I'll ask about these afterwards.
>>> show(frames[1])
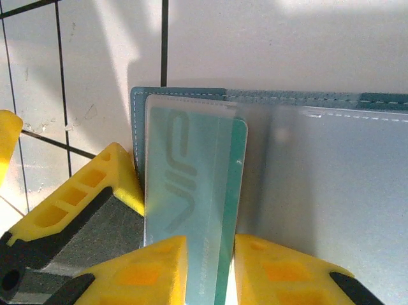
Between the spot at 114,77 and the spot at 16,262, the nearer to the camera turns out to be the spot at 16,262.
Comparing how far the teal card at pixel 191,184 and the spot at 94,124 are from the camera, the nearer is the teal card at pixel 191,184.
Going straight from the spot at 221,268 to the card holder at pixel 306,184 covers 1.8 inches.
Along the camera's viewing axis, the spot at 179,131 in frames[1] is 3.9 inches out.
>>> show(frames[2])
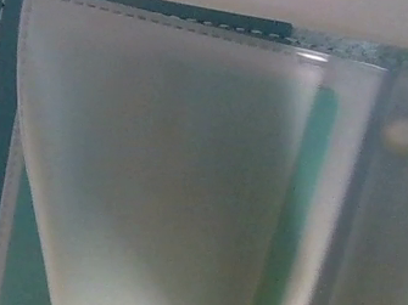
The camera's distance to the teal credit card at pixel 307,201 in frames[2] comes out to 3.8 inches.
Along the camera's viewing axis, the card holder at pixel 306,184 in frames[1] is 3.3 inches out.
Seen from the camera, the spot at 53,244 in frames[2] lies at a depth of 3.6 inches.
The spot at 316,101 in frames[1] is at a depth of 3.1 inches.
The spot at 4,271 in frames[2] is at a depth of 4.0 inches.
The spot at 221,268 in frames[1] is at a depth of 3.8 inches.
